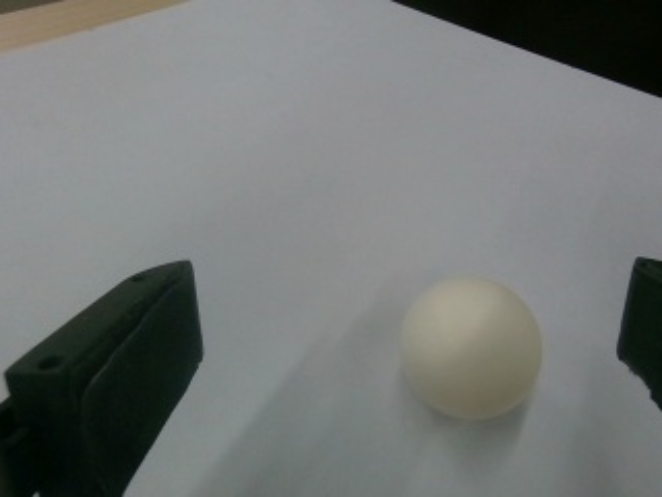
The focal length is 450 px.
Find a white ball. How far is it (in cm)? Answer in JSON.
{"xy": [468, 336], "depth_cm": 11.5}
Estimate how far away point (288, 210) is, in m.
0.190
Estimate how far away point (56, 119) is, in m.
0.215
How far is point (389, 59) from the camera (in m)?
0.294
